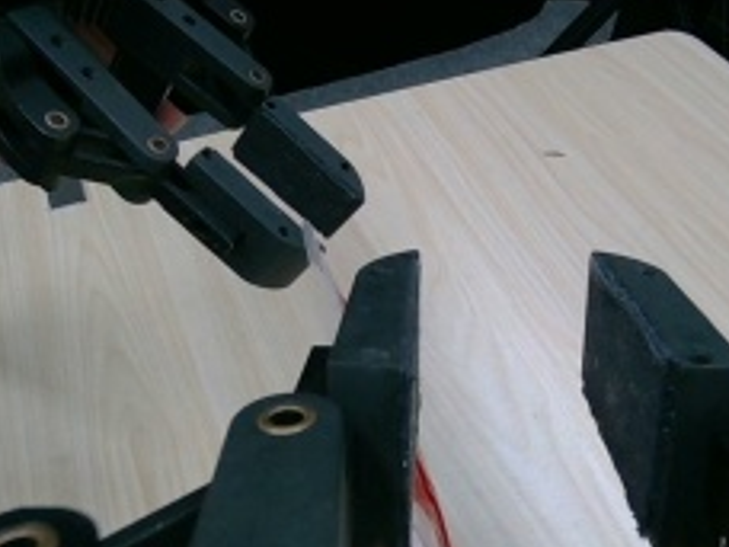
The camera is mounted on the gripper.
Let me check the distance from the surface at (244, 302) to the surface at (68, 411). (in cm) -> 10.1 cm
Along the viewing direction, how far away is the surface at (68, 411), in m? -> 0.354 m
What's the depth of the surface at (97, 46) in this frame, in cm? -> 21.5 cm
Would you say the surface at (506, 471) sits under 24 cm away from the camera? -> no
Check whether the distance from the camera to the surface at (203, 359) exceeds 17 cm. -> yes
